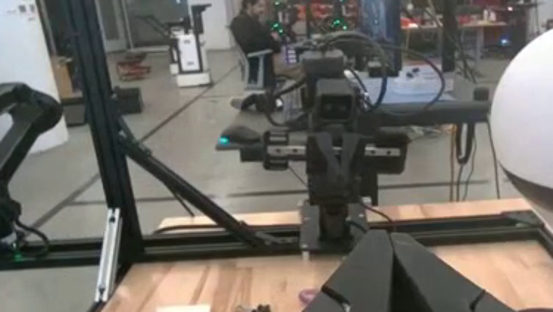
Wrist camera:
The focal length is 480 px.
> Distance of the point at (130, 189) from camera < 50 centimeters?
No.
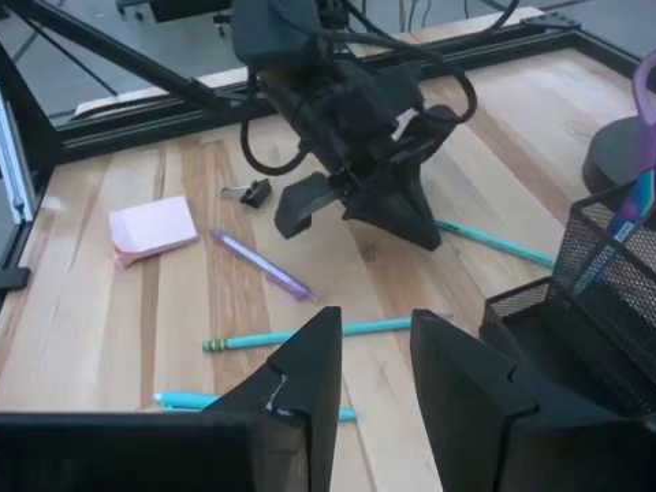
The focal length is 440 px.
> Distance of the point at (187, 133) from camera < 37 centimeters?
No.
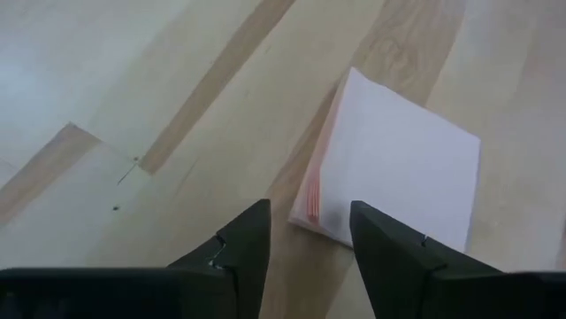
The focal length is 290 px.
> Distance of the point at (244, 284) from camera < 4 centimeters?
No.
